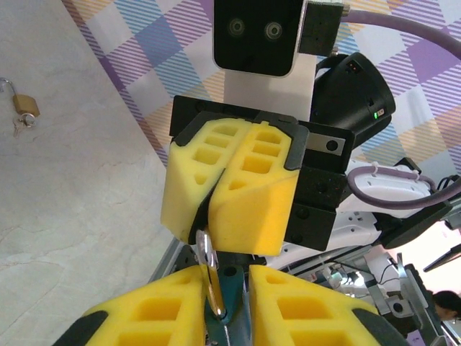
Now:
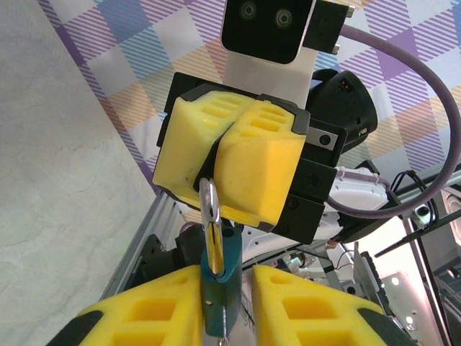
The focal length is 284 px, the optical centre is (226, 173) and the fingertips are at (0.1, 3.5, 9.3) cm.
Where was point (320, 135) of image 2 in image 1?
[327, 141]
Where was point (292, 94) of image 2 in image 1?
[294, 104]
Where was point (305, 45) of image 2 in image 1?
[302, 52]
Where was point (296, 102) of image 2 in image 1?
[296, 115]
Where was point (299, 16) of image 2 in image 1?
[289, 26]
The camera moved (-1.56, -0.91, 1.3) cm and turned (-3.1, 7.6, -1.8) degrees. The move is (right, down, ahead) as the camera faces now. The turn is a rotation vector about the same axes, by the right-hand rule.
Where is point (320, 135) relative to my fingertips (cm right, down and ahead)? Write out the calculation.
Same point in image 1: (327, 141)
Lens distortion: small
Corrected for the turn = (327, 141) rotated by (3.1, -7.6, 1.8) degrees = (288, 129)
Parallax in x = 288 - 320 = -32 px
Pixels from centre = 288 - 226 = 62 px
Depth = (focal length * move right - pixels from centre * move ahead) / parallax = (284 * (-1.56) - 62 * 1.3) / (-32) = (-443.04 - 80.6) / (-32) = -523.64 / (-32) = 16.4 cm
Right of the camera = (x - centre x) * depth / focal length = (320 - 226) * 16.4 / 284 = 5.4 cm
Down from the camera = (y - centre y) * depth / focal length = (135 - 173) * 16.4 / 284 = -2.2 cm
From the fingertips = (right, down, depth) - fingertips = (5.4, -2.2, 16.4) - (0.1, 3.5, 9.3) = (5.3, -5.7, 7.1) cm
If I closed now, would that point be between the fingertips? no
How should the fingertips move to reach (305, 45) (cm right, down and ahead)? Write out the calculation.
Same point in image 1: (302, 52)
Lens distortion: small
Corrected for the turn = (302, 52) rotated by (3.1, -7.6, 1.8) degrees = (268, 39)
Parallax in x = 268 - 305 = -37 px
Pixels from centre = 268 - 226 = 42 px
Depth = (focal length * move right - pixels from centre * move ahead) / parallax = (284 * (-1.56) - 42 * 1.3) / (-37) = (-443.04 - 54.6) / (-37) = -497.64 / (-37) = 13.4 cm
Right of the camera = (x - centre x) * depth / focal length = (305 - 226) * 13.4 / 284 = 3.7 cm
Down from the camera = (y - centre y) * depth / focal length = (45 - 173) * 13.4 / 284 = -6.0 cm
From the fingertips = (right, down, depth) - fingertips = (3.7, -6.0, 13.4) - (0.1, 3.5, 9.3) = (3.6, -9.5, 4.1) cm
If I closed now, would that point be between the fingertips? no
